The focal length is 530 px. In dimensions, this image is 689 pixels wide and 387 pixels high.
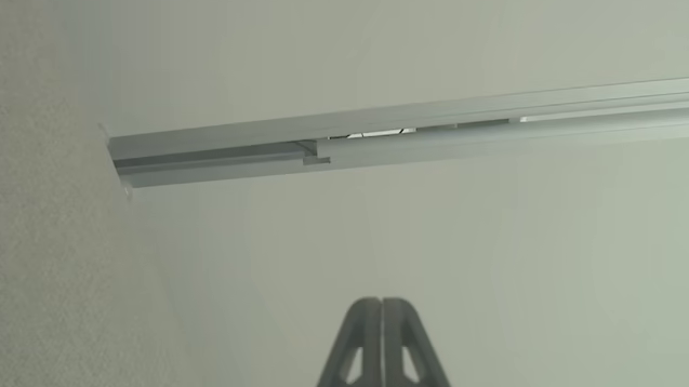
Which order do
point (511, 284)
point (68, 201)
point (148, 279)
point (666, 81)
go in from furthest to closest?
point (511, 284)
point (666, 81)
point (148, 279)
point (68, 201)

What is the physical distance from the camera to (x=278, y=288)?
0.779m

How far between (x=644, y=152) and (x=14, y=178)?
0.672 metres

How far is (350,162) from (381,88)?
4.01 inches

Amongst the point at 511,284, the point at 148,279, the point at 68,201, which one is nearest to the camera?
the point at 68,201

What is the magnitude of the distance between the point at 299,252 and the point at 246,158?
0.482ft

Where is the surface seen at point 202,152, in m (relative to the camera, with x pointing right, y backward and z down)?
(-0.184, -0.730, -0.051)

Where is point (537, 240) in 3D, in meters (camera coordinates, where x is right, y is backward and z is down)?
(0.271, -0.723, 0.065)

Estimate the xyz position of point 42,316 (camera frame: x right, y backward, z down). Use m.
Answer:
(-0.148, -0.264, 0.061)

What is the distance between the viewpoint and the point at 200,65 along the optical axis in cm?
66.6

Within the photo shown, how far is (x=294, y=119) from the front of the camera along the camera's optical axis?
2.262 ft

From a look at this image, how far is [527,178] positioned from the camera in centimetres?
68.8

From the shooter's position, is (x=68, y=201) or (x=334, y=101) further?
(x=334, y=101)

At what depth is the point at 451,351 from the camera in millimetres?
802

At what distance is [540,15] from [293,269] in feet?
1.493

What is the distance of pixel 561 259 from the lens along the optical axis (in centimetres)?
73.0

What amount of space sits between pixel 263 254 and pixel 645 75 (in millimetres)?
541

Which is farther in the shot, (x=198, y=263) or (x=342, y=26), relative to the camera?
(x=198, y=263)

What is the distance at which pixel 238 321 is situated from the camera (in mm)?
805

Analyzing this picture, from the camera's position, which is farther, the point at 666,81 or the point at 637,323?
the point at 637,323

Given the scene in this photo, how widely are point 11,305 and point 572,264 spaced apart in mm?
686

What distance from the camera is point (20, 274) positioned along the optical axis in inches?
9.98

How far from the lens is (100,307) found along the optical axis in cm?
32.2
